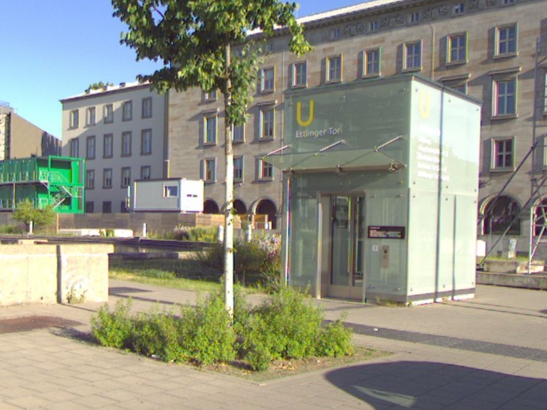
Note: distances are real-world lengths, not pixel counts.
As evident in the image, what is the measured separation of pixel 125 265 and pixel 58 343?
1203 centimetres

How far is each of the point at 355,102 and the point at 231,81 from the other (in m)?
6.85

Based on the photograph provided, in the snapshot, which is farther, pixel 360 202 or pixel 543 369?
pixel 360 202

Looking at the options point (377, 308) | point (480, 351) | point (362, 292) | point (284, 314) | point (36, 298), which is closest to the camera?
point (284, 314)

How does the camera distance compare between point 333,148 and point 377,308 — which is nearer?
point 377,308

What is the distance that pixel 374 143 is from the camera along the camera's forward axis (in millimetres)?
14690

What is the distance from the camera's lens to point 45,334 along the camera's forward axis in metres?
7.92

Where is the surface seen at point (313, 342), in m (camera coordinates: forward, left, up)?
(8.00, -0.41, -1.44)

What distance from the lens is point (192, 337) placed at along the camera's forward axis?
7.22 m

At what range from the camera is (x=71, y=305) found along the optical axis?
415 inches

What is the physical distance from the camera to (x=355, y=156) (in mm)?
14586

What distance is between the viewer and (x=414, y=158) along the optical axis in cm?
1430

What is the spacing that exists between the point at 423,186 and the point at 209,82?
7077 mm

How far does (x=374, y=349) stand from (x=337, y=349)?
33.3 inches

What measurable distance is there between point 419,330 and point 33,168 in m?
68.6

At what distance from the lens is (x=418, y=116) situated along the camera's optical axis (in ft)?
47.4

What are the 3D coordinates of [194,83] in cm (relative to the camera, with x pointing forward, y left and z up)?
(839, 93, 137)

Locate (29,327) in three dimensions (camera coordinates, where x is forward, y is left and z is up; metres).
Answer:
(8.22, 2.95, -1.45)

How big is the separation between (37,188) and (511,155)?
4436cm

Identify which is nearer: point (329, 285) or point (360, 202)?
point (329, 285)

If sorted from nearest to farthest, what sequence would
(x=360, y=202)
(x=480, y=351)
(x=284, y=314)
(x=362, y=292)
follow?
(x=284, y=314)
(x=480, y=351)
(x=362, y=292)
(x=360, y=202)

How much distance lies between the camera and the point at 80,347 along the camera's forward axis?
7369 mm

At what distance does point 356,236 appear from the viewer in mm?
16381
